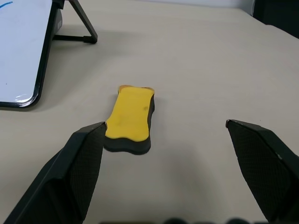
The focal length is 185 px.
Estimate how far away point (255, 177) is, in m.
0.08
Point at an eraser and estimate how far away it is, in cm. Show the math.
Pixel: (129, 117)
Endpoints: (108, 117), (150, 121)
Apparent size = √((150 - 108)² + (121 - 117)²) = 42 px
Physical size ≈ 3.7 cm
Depth = focal length · physical size / apparent size = 185 · 3.7 / 42 = 16.3 cm
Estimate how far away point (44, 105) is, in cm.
18.9
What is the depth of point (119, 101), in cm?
17.6
